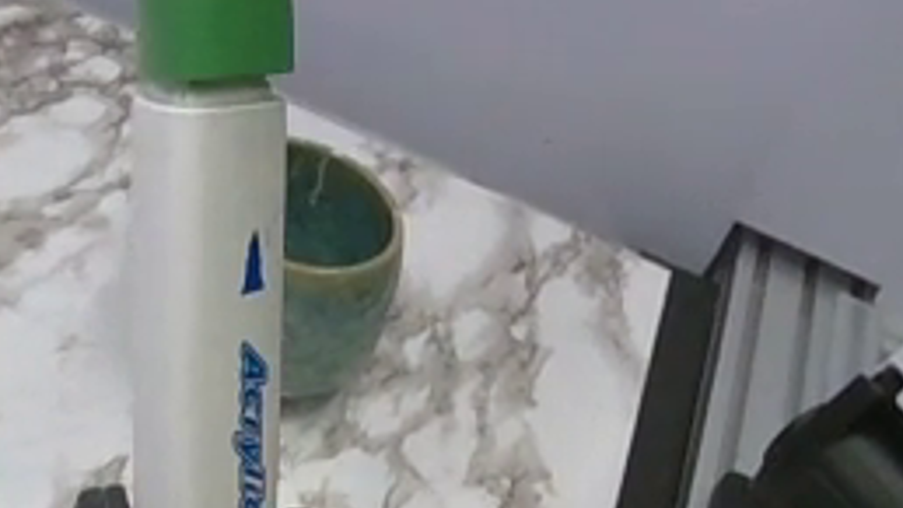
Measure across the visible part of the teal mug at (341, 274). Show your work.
Physical size ≈ 10.4 cm
Edge pixels: (340, 388), (344, 160)
Size in the image = √((344 - 340)² + (388 - 160)²) = 228 px
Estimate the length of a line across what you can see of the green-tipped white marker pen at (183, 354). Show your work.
Physical size ≈ 1.2 cm
Edge pixels: (133, 355), (277, 354)
Size in the image = √((277 - 133)² + (355 - 354)²) = 144 px
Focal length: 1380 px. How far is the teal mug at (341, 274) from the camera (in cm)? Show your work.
Depth = focal length · physical size / size in the image = 1380 · 10.4 / 228 = 62.9 cm
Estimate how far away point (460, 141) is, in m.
0.84
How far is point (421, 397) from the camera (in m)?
0.65
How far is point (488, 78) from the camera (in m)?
0.81
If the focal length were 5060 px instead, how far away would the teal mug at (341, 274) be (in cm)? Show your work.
Depth = focal length · physical size / size in the image = 5060 · 10.4 / 228 = 230.8 cm
